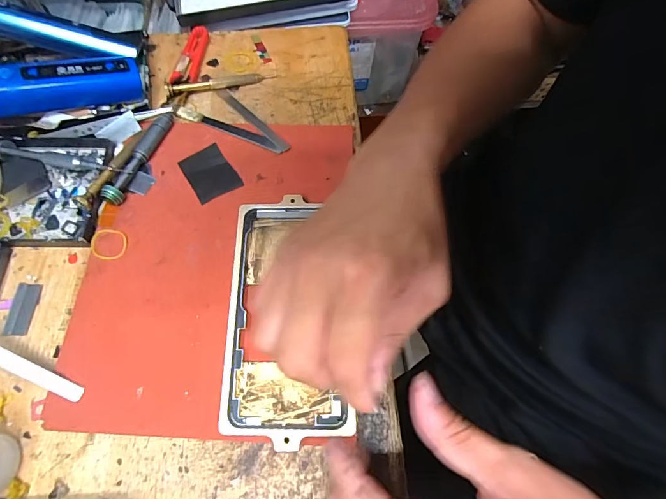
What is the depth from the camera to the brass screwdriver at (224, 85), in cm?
37.9
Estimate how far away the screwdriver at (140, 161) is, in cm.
33.1
